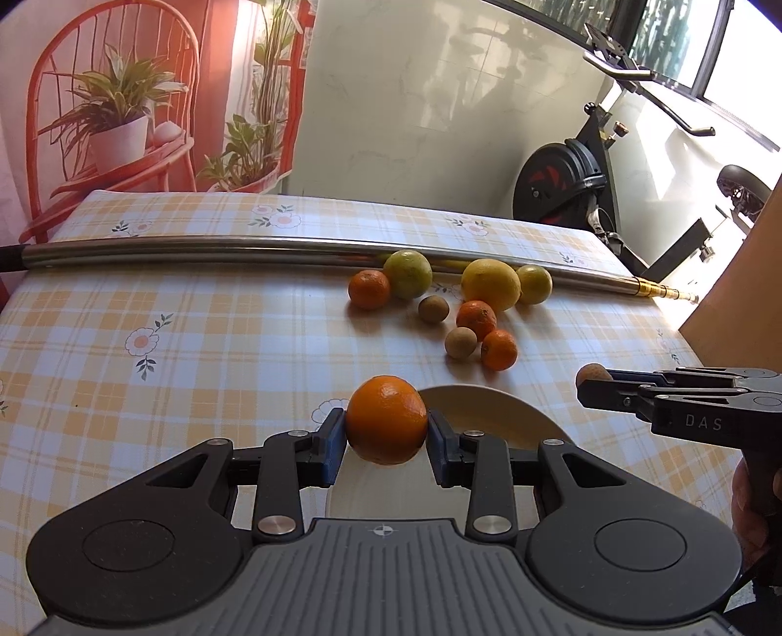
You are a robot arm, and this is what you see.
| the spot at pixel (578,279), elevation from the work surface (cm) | 2 |
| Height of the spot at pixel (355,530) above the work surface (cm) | 16 |
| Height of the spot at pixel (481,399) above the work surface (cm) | 2 |
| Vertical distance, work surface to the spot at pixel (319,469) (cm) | 13 |
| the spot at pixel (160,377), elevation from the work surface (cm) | 0 |
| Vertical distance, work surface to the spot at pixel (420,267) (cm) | 4 |
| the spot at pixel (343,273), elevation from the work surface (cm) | 0 |
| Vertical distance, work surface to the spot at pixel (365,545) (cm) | 16 |
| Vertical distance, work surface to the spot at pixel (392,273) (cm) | 3 |
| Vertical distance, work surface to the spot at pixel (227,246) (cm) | 2 |
